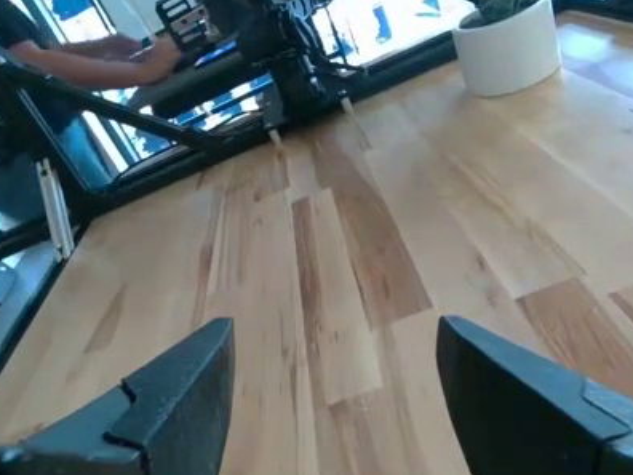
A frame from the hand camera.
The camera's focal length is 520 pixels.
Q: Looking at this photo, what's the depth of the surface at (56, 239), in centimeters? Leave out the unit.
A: 68.9
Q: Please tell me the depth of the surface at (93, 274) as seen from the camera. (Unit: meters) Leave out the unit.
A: 0.598
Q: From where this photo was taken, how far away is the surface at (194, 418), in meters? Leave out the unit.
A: 0.073
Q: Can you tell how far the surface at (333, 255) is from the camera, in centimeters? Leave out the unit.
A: 43.2
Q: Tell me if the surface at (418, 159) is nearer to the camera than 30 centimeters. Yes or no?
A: no
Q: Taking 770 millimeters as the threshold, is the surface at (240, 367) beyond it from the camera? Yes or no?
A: no
